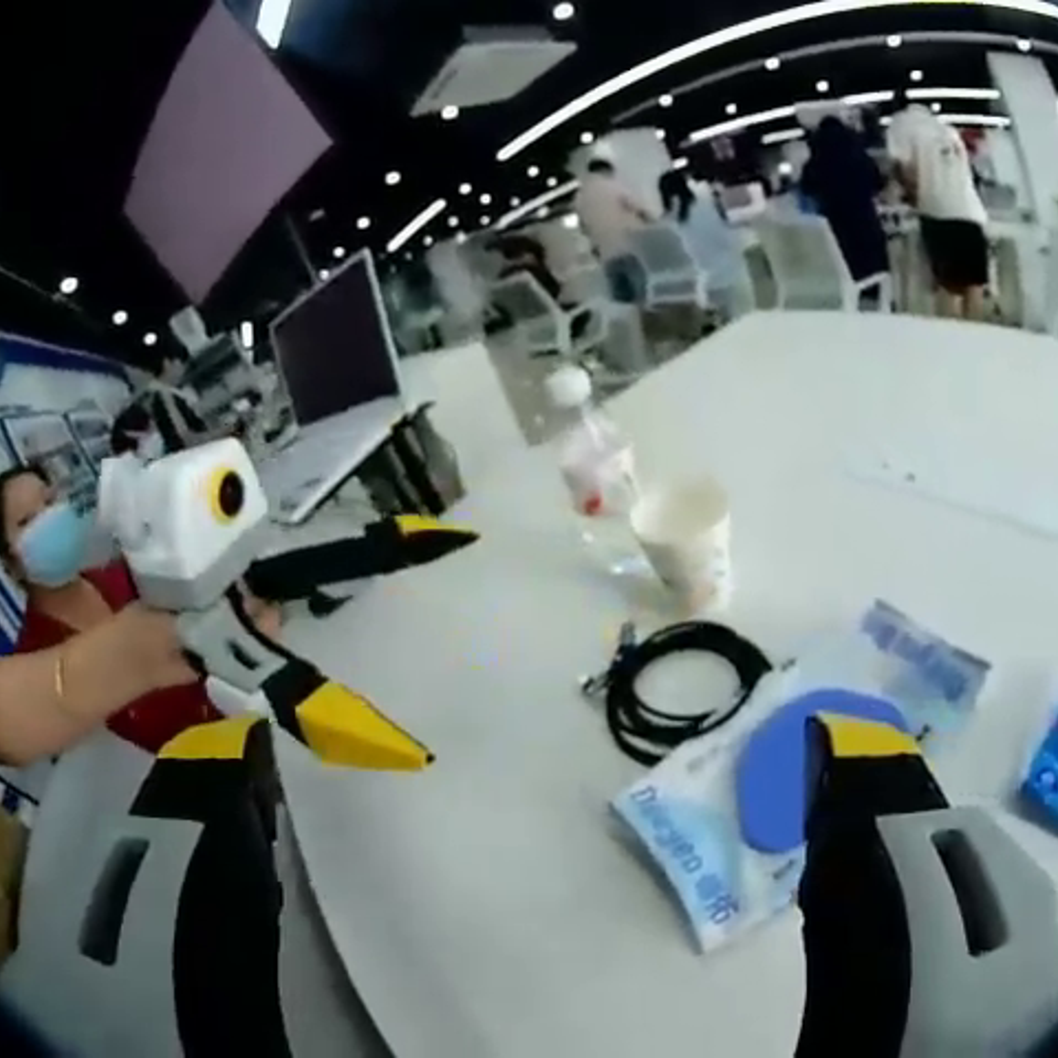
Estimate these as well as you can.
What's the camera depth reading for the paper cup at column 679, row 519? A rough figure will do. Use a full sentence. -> The paper cup at column 679, row 519 is at a depth of 13 inches.
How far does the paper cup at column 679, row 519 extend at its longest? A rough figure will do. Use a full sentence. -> The object referred to as the paper cup at column 679, row 519 is roughly 3 inches long.
